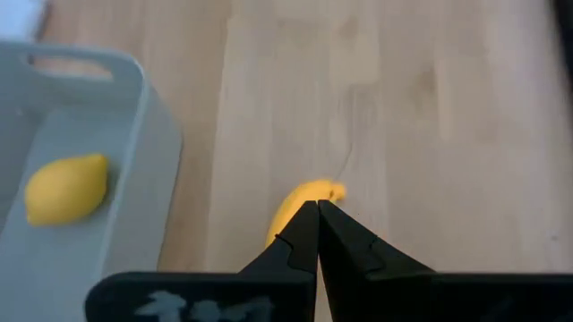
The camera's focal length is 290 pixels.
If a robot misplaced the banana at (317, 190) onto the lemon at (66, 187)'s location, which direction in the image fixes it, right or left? right
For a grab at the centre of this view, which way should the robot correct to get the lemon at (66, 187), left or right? left
